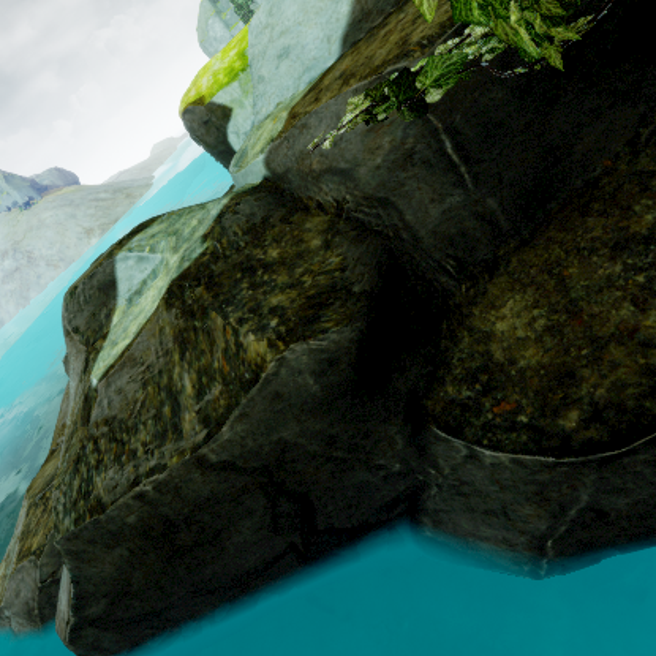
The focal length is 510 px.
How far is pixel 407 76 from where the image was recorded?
202 cm

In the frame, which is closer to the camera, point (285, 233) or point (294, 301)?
point (294, 301)

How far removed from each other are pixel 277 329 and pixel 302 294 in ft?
0.94

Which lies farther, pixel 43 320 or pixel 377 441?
pixel 43 320

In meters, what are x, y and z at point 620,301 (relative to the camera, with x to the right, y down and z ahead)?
(1.27, -0.13, 2.39)

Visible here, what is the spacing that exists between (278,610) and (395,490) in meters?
1.69

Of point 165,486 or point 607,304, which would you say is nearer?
point 607,304

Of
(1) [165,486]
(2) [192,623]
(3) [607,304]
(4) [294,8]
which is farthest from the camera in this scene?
(4) [294,8]

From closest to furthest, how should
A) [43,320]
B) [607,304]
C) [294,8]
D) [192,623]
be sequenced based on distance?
[607,304] < [192,623] < [294,8] < [43,320]

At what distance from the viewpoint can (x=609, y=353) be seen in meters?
2.31

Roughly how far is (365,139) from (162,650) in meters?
3.94

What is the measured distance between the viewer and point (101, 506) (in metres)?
3.08

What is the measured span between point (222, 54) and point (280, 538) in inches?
258

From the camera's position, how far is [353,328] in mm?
2657

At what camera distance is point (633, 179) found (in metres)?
2.63

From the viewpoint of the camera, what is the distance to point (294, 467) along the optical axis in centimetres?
293

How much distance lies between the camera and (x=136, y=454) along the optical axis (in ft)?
10.2

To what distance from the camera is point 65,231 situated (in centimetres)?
4216

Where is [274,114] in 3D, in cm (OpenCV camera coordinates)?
(-52, -204, 459)

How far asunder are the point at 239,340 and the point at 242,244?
1.01 metres

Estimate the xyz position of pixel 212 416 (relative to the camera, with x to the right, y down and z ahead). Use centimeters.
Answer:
(-66, 49, 287)

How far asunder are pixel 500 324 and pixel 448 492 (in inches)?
35.4

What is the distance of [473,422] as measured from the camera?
2521 millimetres
